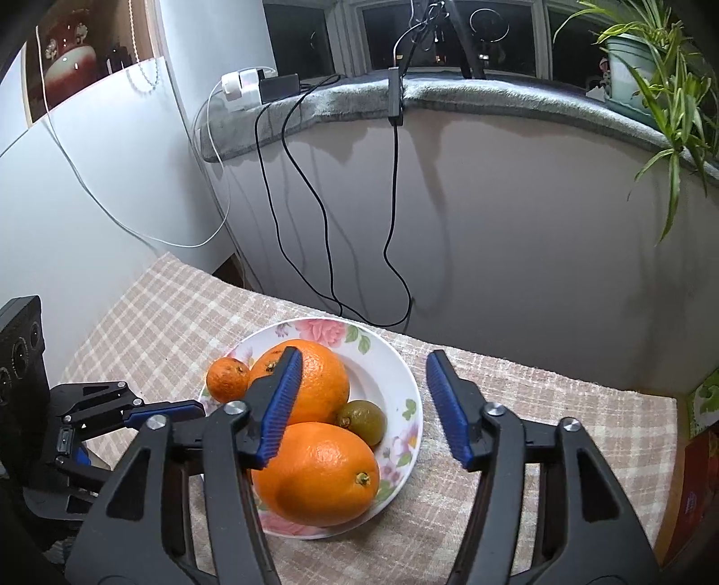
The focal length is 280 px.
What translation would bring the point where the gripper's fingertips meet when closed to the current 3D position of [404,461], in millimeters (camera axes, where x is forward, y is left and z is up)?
(13, -24, -71)

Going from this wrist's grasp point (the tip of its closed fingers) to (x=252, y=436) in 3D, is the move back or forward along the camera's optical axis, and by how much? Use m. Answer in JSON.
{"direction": "back", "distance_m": 0.062}

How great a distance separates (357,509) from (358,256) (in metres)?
0.397

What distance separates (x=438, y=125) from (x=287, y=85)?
0.260 metres

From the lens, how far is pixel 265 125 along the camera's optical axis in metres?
0.347

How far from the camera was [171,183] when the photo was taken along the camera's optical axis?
437 millimetres

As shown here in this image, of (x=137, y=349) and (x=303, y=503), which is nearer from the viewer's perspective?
(x=303, y=503)

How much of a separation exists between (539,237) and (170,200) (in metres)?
0.640

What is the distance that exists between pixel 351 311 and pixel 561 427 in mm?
537

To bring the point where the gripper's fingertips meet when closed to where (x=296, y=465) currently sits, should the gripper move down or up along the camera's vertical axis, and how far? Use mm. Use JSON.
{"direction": "down", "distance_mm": 49}

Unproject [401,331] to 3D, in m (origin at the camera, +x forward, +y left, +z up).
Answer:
(0.559, -0.079, -0.095)

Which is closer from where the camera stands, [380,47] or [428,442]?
[428,442]

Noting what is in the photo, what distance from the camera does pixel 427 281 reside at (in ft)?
1.418

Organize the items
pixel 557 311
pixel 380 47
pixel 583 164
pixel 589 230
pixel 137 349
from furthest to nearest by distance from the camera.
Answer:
pixel 380 47, pixel 557 311, pixel 137 349, pixel 589 230, pixel 583 164

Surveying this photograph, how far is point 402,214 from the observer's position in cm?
36.8

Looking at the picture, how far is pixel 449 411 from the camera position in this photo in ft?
0.276

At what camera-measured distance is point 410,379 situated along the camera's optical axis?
181 mm

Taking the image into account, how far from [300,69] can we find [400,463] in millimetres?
1074

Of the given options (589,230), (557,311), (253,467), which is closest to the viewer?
(253,467)

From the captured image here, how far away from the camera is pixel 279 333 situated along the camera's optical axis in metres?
0.233

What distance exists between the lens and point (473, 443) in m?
0.066

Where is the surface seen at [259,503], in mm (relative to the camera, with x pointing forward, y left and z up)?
(133, 69, -147)

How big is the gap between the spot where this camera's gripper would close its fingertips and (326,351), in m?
0.062

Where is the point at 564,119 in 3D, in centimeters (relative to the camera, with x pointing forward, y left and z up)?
(17.9, -19.8, 16.2)

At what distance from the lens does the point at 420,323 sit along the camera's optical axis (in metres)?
0.510

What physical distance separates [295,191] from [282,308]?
8.83 inches

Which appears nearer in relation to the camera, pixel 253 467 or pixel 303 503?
pixel 253 467
